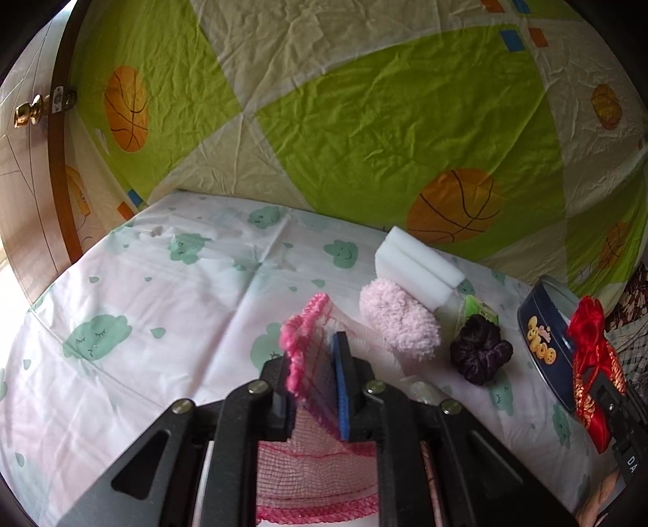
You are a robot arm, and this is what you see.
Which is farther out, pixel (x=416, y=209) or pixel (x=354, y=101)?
pixel (x=416, y=209)
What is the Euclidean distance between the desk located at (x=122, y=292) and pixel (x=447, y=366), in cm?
30.3
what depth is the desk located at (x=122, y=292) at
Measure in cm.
17.4
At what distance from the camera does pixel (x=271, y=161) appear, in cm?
30.3
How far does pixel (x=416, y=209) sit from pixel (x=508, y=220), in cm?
17.1
